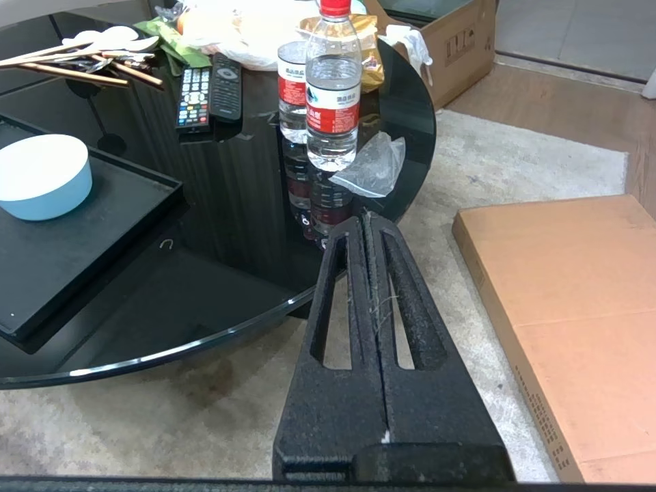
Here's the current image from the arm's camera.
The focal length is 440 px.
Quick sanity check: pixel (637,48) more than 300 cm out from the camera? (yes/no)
No.
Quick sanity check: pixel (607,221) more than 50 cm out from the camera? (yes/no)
Yes.
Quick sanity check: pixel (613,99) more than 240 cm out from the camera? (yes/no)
No.
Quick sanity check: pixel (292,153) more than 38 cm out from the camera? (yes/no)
Yes.
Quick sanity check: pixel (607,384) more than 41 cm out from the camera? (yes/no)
Yes.
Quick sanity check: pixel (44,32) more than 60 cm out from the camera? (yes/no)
Yes.
